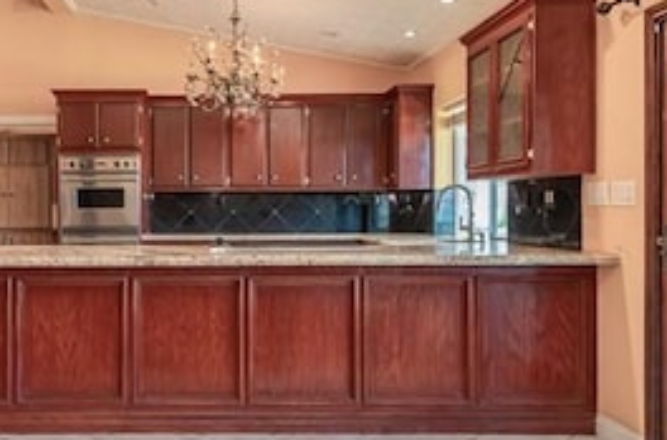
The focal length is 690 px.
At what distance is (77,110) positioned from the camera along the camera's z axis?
6280 millimetres

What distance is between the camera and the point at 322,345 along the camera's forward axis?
11.4ft

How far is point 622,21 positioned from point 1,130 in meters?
5.88

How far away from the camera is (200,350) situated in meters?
3.40

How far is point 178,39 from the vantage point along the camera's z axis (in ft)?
22.2

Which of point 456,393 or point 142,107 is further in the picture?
point 142,107

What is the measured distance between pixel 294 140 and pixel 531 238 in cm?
297

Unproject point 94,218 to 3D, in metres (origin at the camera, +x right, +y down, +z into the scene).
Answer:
(-2.29, -0.01, 6.30)

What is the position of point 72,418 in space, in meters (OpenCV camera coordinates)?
(-1.31, 0.99, 3.29)

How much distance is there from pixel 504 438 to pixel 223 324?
1491 millimetres

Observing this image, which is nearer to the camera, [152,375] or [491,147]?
[152,375]

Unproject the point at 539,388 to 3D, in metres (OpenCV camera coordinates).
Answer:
(1.01, 0.84, 3.62)

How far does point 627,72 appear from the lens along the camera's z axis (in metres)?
3.34

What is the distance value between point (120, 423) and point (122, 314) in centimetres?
54

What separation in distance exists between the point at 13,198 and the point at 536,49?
5.56m

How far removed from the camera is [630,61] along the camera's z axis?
131 inches

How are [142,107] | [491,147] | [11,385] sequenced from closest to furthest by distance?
[11,385] < [491,147] < [142,107]

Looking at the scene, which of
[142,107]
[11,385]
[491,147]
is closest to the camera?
[11,385]

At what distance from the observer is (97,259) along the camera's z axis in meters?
3.28

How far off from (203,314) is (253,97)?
2.27 metres

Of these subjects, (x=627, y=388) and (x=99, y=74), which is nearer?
(x=627, y=388)

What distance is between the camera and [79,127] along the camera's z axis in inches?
247

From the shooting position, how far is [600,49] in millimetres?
3541
